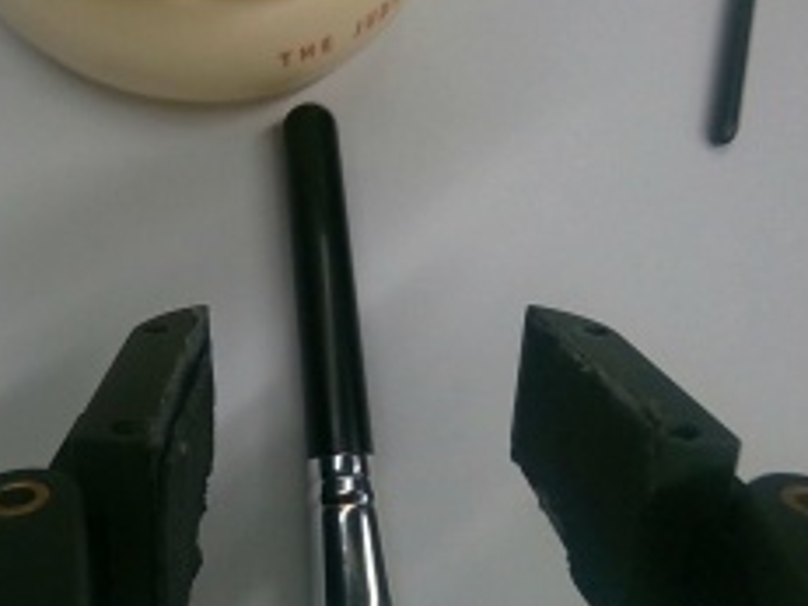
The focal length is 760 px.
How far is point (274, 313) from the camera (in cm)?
15.0
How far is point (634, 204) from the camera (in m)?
0.171
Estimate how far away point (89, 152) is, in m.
0.156
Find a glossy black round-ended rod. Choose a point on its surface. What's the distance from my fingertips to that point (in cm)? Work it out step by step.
Where the fingertips would meet: at (366, 369), depth ≈ 11.4 cm
Glossy black round-ended rod: at (341, 432), depth ≈ 13.8 cm
Ahead = object depth - fingertip depth = 13.8 - 11.4 = 2.4 cm
Right of the fingertips ≈ -0.2 cm
Down from the fingertips ≈ 1.3 cm
Straight-line distance = √(ahead² + right² + down²) = √(2.4² + (-0.2)² + 1.3²) = 2.7 cm
